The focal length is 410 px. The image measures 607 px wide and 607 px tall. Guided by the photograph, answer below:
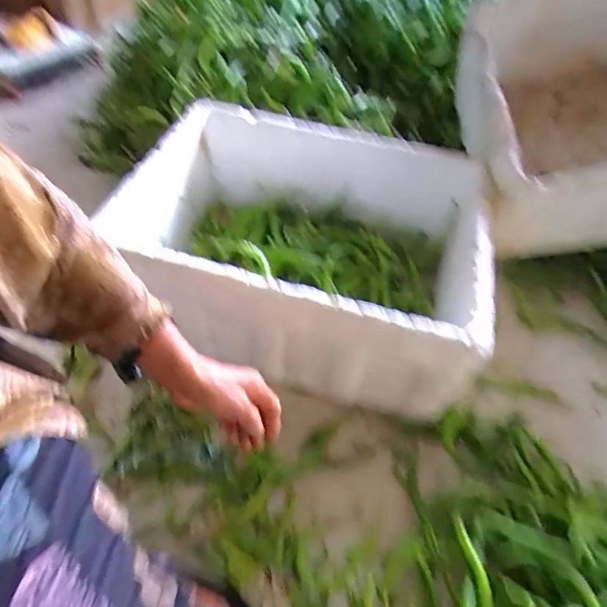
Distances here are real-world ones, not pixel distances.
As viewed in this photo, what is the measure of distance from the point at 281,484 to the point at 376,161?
0.607 m

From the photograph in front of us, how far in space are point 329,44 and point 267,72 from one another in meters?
0.330

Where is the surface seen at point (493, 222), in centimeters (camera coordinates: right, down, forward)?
(33.4, -14.3, 72.9)

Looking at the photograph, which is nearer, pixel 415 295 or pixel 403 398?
pixel 403 398

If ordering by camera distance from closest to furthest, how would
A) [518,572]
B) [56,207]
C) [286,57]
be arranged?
[56,207] < [518,572] < [286,57]

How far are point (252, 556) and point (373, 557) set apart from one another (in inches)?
6.65

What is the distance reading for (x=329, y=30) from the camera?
1250mm

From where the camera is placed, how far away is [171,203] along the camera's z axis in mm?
803

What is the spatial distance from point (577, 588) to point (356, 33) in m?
1.289

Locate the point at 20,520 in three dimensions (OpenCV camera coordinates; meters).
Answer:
(-0.162, 0.124, 0.237)

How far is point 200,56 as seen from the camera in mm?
1040

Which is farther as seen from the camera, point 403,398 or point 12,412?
point 403,398

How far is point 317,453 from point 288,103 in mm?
858

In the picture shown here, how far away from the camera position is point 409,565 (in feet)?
1.841

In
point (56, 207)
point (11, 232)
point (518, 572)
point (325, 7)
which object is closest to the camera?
point (11, 232)

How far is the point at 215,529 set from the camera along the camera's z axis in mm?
595

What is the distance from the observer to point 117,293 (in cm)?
40.6

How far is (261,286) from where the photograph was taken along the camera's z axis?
1.827ft

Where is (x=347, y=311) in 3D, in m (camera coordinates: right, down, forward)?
(0.058, 0.010, 0.546)

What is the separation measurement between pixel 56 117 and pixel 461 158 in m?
1.447

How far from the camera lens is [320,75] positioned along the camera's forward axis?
3.548 ft

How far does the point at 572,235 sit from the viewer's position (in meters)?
0.716

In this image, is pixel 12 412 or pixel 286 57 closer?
pixel 12 412
